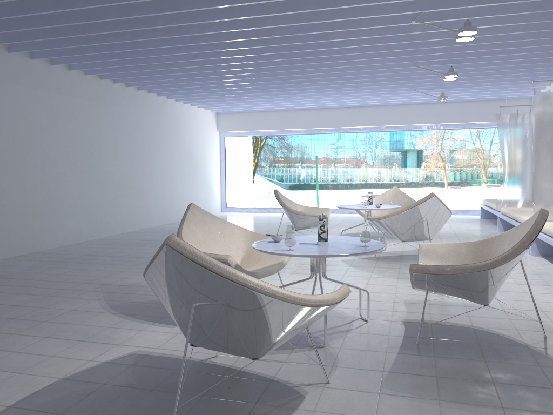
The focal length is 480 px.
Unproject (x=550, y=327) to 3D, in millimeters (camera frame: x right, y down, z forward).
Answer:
(1701, 747, 2978)

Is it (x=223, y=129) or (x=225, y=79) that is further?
(x=223, y=129)

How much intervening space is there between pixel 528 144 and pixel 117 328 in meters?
6.79

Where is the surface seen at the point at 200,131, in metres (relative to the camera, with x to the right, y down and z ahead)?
(-1.74, -1.72, 10.88)

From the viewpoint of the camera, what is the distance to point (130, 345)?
277 centimetres

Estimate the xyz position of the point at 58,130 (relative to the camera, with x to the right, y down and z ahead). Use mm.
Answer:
(-2991, -1054, 6558)

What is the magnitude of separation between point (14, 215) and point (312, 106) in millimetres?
6782

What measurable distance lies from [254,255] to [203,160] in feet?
25.1

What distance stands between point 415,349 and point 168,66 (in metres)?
5.42

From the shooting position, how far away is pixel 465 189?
12.0 m

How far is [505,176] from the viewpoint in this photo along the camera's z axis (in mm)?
7604

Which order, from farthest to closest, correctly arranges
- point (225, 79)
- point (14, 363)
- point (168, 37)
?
1. point (225, 79)
2. point (168, 37)
3. point (14, 363)

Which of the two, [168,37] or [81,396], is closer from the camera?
[81,396]

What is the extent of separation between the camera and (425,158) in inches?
481

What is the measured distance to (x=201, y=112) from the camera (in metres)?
10.9

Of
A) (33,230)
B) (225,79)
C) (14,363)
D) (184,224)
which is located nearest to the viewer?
(14,363)

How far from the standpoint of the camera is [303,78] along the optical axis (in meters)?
7.60

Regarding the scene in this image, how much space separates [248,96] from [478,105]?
4.90 m

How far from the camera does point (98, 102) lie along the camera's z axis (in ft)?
24.2

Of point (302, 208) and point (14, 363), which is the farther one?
point (302, 208)

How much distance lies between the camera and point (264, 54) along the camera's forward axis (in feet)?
20.7

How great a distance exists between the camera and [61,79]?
661cm

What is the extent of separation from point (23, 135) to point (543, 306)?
5899 mm
